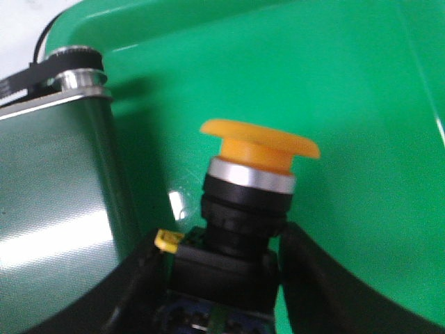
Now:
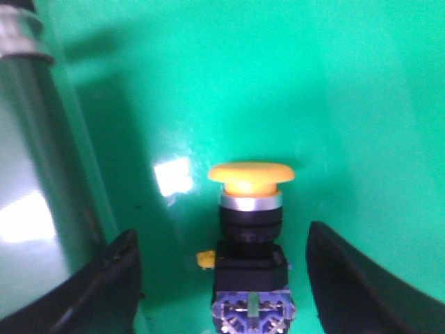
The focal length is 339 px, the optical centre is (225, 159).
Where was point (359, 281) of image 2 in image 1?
on the gripper
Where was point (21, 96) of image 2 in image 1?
[93, 123]
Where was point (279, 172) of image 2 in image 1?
moved
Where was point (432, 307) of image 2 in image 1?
on the gripper
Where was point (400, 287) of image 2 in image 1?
on the gripper
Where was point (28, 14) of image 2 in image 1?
[97, 72]
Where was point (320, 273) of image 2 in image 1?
on the gripper
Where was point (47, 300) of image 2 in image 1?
on the gripper
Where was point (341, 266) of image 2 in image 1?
on the gripper
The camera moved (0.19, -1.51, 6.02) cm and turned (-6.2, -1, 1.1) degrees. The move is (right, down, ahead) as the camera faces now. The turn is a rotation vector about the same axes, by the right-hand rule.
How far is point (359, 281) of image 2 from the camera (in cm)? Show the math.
In image 1: it moves with the camera, so can't triangulate
Estimated depth ≈ 7.9 cm
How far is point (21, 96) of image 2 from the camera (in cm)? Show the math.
In image 1: (93, 123)
Lens distortion: small
Corrected for the turn = (93, 123) rotated by (6.2, 1, -1.1) degrees = (97, 88)
Shift in x = 97 − 21 = 76 px
Pixels from centre = 97 − 225 = -128 px
Depth = (focal length × move right − pixels from centre × move ahead) / shift = (339 × 0.19 − (-128) × 6.02) / 76 = (64.41 − (-770.56)) / 76 = 834.97 / 76 = 11.0 cm
